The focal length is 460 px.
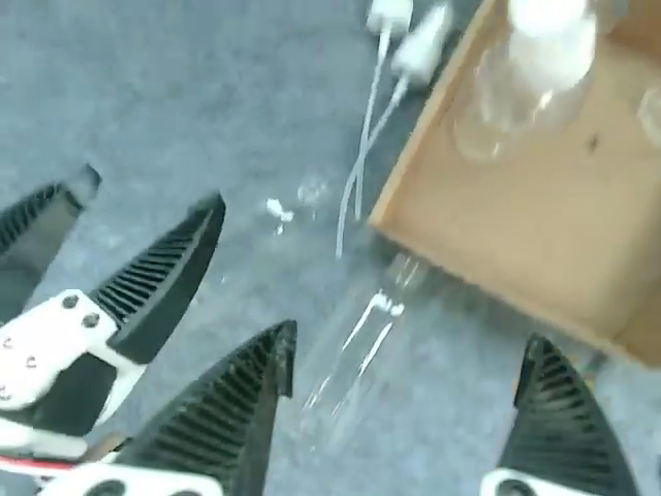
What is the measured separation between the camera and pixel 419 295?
0.259m

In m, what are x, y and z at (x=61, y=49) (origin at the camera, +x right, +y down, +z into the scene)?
(-0.171, -0.122, 0.284)

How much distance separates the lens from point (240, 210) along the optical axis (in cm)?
27.1

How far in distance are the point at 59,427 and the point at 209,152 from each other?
0.572 ft

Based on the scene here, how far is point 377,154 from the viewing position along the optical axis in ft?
0.850

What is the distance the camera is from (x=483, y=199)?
0.823 ft

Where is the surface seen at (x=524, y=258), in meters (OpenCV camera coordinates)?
(0.097, 0.006, 0.249)

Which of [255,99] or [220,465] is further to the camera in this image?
[255,99]

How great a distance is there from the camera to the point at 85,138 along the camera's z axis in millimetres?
284

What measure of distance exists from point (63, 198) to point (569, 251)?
23.8cm

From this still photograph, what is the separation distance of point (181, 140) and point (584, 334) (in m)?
0.238

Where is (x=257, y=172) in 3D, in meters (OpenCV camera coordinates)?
(-0.048, -0.044, 0.269)

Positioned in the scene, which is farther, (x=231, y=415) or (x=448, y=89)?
(x=448, y=89)

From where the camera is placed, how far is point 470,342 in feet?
0.840

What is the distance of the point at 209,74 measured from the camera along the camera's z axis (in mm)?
272

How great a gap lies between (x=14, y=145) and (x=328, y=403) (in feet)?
0.822

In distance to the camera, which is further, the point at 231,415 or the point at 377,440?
the point at 377,440

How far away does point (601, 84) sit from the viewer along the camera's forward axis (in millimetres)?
241

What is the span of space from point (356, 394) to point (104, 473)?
0.674 feet

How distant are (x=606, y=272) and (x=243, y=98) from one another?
0.220 meters

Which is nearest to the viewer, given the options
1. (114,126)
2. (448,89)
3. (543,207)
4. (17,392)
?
(17,392)

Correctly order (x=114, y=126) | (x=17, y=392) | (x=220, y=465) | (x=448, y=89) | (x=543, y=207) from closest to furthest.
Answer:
(x=220, y=465), (x=17, y=392), (x=448, y=89), (x=543, y=207), (x=114, y=126)

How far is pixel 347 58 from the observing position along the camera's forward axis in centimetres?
26.0
